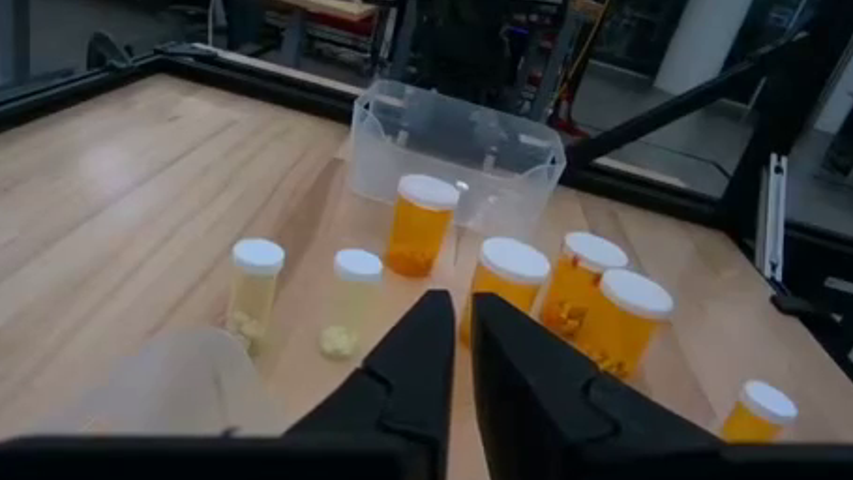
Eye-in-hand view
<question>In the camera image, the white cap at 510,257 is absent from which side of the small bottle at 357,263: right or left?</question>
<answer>left</answer>
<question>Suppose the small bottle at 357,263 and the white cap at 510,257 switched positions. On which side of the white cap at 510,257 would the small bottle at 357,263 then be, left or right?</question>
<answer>right</answer>
